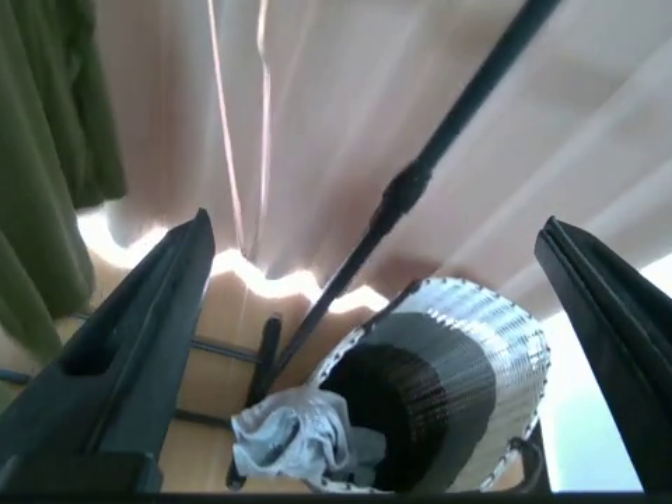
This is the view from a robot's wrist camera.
How far from the camera would you say the spot at pixel x=590, y=202 is? No need to be exact.
34in
What's the depth of the spot at pixel x=466, y=41 in this frame? No need to be exact.
25in
Compare the spot at pixel x=209, y=104 with the spot at pixel x=403, y=381: which one is closer to the camera?
the spot at pixel x=209, y=104
Would you say the spot at pixel x=599, y=42 is behind the spot at pixel x=130, y=234, depth-wise, from the camera's view?
no
Estimate the true distance between the spot at pixel x=590, y=202 and the spot at pixel x=466, y=41. No need to be exact.
17in
How far is the spot at pixel x=326, y=73 from me, looking through this camera? No need to be exact.
26in
